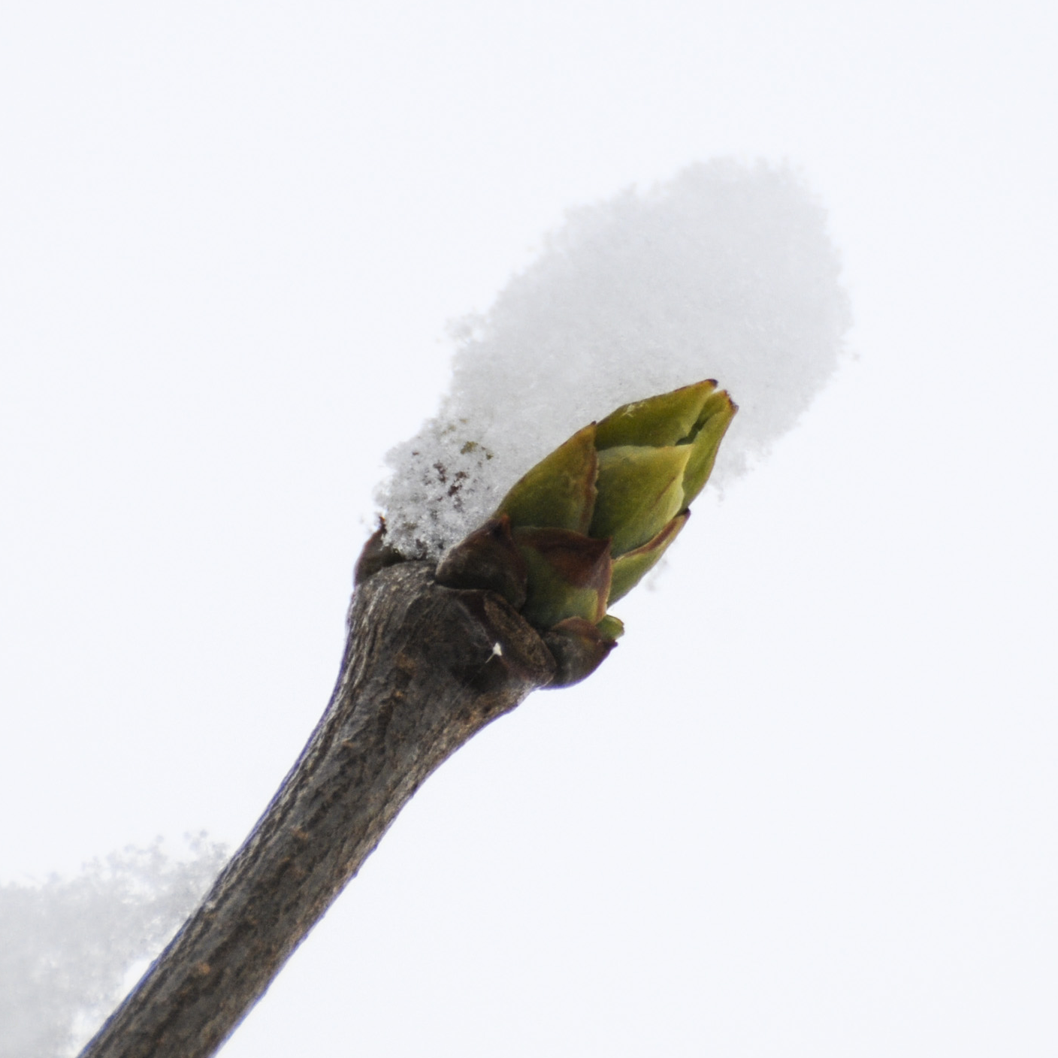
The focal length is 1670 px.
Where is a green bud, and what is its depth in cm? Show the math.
Pixel: (598, 509)
Endpoints: (502, 592), (726, 394)
Apparent size = √((726 - 502)² + (592 - 394)²) = 299 px
Physical size ≈ 1.1 cm
Distance from the camera = focal length · physical size / apparent size = 1670 · 1.1 / 299 = 6.1 cm
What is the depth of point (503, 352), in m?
0.071
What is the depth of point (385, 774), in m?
0.059
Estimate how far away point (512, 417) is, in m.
0.069
